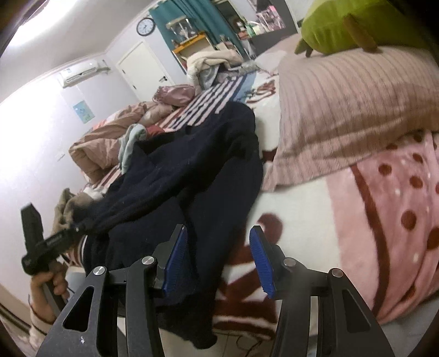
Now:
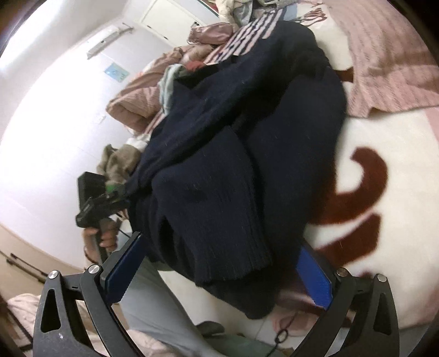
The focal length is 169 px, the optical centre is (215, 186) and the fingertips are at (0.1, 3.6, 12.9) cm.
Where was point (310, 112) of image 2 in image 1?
[234, 189]
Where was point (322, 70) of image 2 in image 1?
[249, 154]
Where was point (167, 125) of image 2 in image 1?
[124, 184]
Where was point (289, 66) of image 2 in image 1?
[227, 148]
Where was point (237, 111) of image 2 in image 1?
[182, 185]
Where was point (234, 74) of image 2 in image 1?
[184, 151]
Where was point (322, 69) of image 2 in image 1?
[250, 153]
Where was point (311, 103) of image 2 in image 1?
[236, 182]
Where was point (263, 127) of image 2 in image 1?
[201, 200]
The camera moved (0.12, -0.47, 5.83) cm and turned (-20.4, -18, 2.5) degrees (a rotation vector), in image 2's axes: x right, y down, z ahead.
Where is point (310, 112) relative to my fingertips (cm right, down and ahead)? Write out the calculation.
Same point in image 1: (234, 189)
Lens distortion: too large to triangulate
Depth ≈ 11.7 cm
Right of the camera ≈ 8.1 cm
Down from the camera ≈ -6.3 cm
Offset = (right, down, depth) - fingertips = (8.1, -6.3, 11.7) - (0.1, 3.6, 12.9) = (8.0, -9.9, -1.2) cm
Between the fingers? no
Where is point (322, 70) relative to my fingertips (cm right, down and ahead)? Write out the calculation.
Same point in image 1: (249, 154)
Lens distortion: too large to triangulate
Depth ≈ 12.0 cm
Right of the camera ≈ 11.3 cm
Down from the camera ≈ -12.3 cm
Offset = (right, down, depth) - fingertips = (11.3, -12.3, 12.0) - (0.1, 3.6, 12.9) = (11.2, -15.9, -0.9) cm
Between the fingers? no
